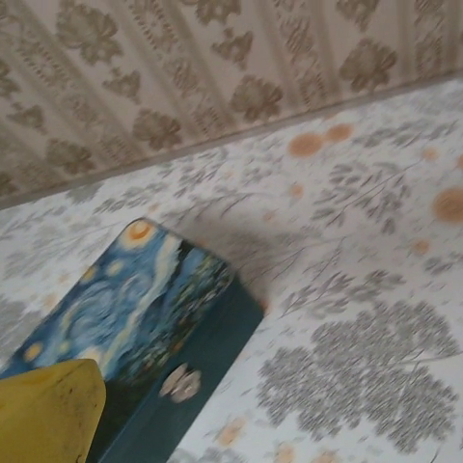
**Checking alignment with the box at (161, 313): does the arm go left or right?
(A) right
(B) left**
(B) left

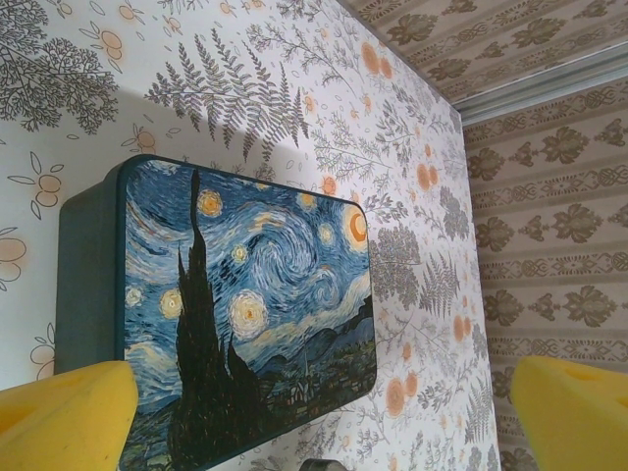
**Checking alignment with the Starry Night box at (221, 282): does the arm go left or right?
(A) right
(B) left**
(B) left

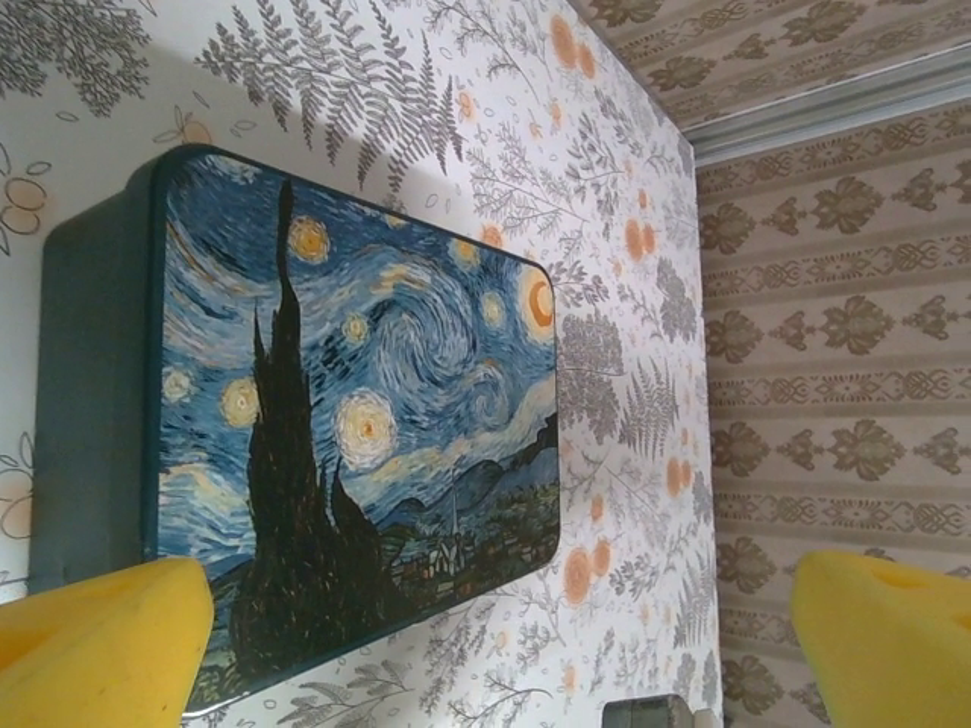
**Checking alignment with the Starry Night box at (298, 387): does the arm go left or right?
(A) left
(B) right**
(A) left

